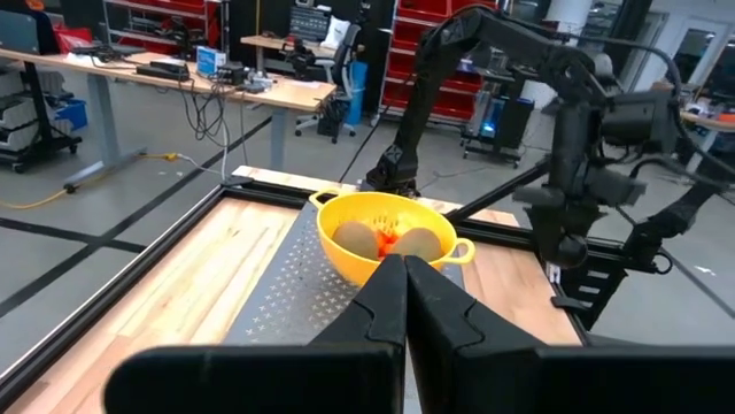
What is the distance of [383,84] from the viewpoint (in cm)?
458.6

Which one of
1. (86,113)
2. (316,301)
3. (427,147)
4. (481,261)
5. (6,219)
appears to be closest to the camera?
(316,301)

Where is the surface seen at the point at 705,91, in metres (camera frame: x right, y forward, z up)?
(4.043, 4.443, 1.436)

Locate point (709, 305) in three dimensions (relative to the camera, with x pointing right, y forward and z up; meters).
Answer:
(2.077, 2.259, -0.580)

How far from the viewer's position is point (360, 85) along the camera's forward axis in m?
4.056

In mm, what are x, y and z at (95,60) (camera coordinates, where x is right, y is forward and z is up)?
(-1583, 2120, 865)

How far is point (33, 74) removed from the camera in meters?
2.375

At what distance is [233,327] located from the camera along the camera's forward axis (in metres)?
0.336

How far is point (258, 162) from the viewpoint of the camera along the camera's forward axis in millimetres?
3105

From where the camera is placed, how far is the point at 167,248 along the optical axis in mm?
648

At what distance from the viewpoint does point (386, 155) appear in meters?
0.768

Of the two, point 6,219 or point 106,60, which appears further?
point 106,60

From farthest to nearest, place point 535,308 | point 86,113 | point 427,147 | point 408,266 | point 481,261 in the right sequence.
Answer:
point 427,147
point 86,113
point 481,261
point 535,308
point 408,266

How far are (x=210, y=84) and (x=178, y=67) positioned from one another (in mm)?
225

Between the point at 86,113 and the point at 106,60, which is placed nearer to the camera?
the point at 106,60

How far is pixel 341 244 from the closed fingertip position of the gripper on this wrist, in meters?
0.280

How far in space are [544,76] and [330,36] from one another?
14.664 feet

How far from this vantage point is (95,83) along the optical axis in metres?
2.395

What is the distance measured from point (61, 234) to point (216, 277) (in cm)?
194.0

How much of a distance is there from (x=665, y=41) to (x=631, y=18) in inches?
217.66

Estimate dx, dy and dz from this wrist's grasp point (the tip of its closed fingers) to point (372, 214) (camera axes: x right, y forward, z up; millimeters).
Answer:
(-8, 354, 14)

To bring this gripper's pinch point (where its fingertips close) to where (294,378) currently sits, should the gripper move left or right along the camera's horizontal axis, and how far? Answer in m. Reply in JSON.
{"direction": "left", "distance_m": 0.017}

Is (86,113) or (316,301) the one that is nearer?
(316,301)

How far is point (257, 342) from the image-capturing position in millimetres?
327

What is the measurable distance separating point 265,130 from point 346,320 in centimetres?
395.2

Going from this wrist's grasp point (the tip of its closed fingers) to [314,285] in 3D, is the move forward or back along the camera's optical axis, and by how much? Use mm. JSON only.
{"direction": "forward", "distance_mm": 293}

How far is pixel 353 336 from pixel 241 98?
2.163 m
